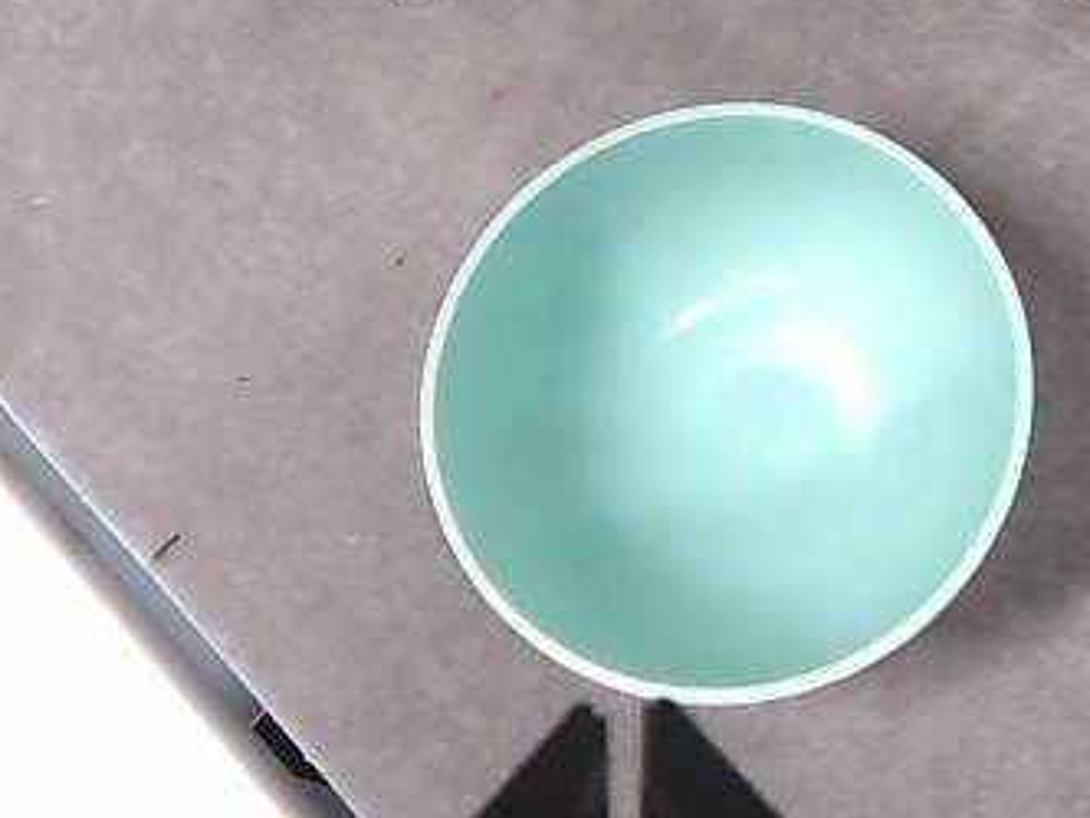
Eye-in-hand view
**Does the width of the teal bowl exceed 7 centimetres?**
yes

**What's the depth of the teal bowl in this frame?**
33.3 centimetres

